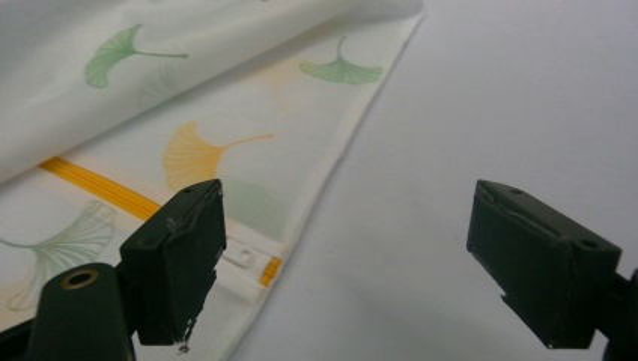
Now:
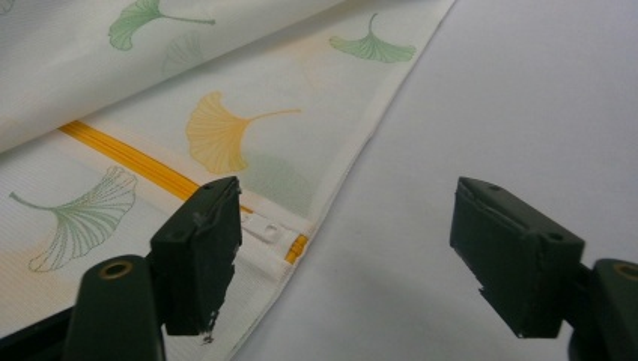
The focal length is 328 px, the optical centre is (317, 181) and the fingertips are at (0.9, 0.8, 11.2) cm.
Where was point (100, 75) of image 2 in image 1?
[77, 113]
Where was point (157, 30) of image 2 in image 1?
[131, 67]
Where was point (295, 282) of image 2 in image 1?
[271, 304]
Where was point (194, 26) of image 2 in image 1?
[168, 60]
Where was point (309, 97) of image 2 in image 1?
[281, 122]
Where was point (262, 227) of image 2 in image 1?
[237, 253]
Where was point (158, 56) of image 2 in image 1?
[133, 90]
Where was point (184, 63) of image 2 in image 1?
[159, 96]
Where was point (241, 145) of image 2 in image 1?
[216, 173]
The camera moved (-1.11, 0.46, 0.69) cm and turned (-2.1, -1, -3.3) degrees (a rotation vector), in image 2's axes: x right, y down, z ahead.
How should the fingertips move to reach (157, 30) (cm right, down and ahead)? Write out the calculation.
Same point in image 1: (131, 67)
Lens distortion: small
With the camera's turn undone = (131, 67) rotated by (2.1, 1, 3.3) degrees = (143, 44)
Disparity in x = 143 - 157 = -14 px
Pixels from centre = 143 - 317 = -174 px
Depth = (focal length * move right - pixels from centre * move ahead) / disparity = (328 * (-1.11) - (-174) * 0.69) / (-14) = (-364.08 - (-120.06)) / (-14) = -244.02 / (-14) = 17.4 cm
Right of the camera = (x - centre x) * depth / focal length = (157 - 317) * 17.4 / 328 = -8.5 cm
Down from the camera = (y - centre y) * depth / focal length = (30 - 181) * 17.4 / 328 = -8.0 cm
From the fingertips = (right, down, depth) - fingertips = (-8.5, -8.0, 17.4) - (0.9, 0.8, 11.2) = (-9.4, -8.8, 6.2) cm
Would closing now pinch that exact spot? no
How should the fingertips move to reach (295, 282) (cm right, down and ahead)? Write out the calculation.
Same point in image 1: (271, 304)
Lens distortion: small
With the camera's turn undone = (271, 304) rotated by (2.1, 1, 3.3) degrees = (271, 288)
Disparity in x = 271 - 295 = -24 px
Pixels from centre = 271 - 317 = -46 px
Depth = (focal length * move right - pixels from centre * move ahead) / disparity = (328 * (-1.11) - (-46) * 0.69) / (-24) = (-364.08 - (-31.74)) / (-24) = -332.34 / (-24) = 13.8 cm
Right of the camera = (x - centre x) * depth / focal length = (295 - 317) * 13.8 / 328 = -0.9 cm
Down from the camera = (y - centre y) * depth / focal length = (282 - 181) * 13.8 / 328 = 4.2 cm
From the fingertips = (right, down, depth) - fingertips = (-0.9, 4.2, 13.8) - (0.9, 0.8, 11.2) = (-1.8, 3.4, 2.6) cm
Would closing now pinch that exact spot? no
